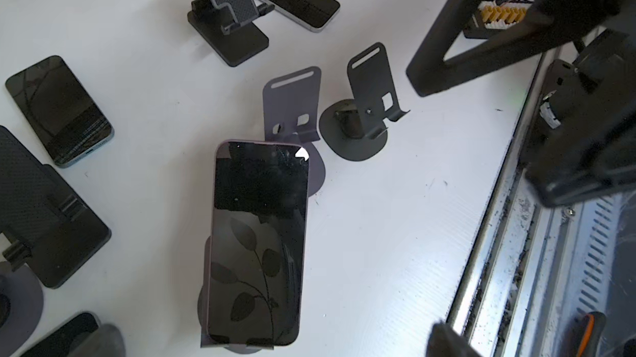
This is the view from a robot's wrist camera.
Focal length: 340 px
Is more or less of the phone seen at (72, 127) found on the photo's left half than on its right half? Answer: More.
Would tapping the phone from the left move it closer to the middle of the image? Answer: Yes.
